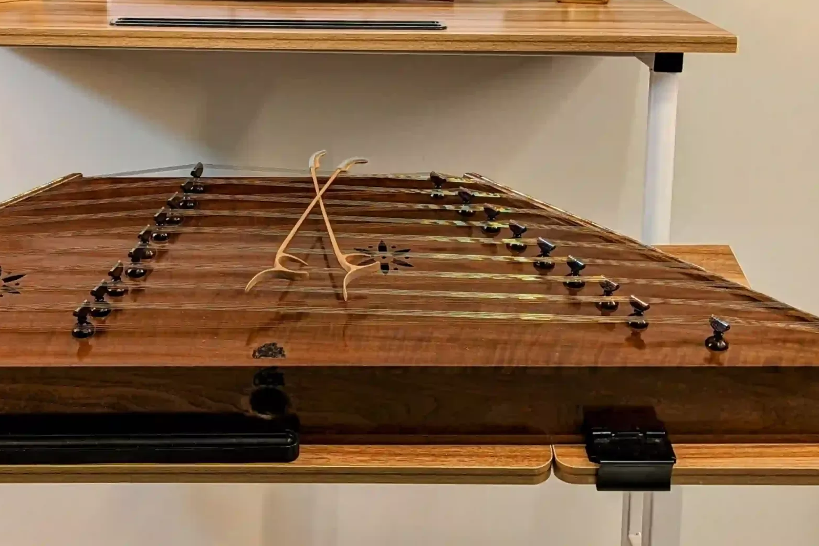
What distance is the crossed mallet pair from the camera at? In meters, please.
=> 1.42 metres
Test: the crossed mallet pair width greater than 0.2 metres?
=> no
